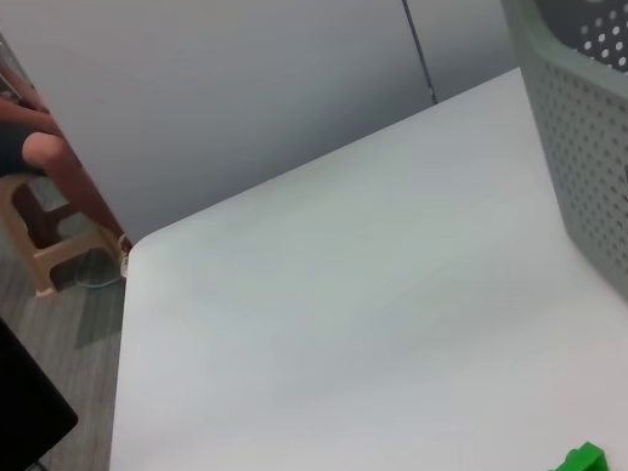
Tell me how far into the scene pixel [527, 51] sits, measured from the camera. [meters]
Around 0.397 meters.
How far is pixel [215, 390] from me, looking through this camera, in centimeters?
Around 49.6 centimeters.
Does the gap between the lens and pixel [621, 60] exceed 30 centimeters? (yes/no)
Yes.
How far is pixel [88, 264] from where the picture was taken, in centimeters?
Around 243.5 centimeters.
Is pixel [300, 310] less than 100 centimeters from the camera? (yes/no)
Yes.
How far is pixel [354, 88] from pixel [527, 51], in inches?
Around 15.7 inches.
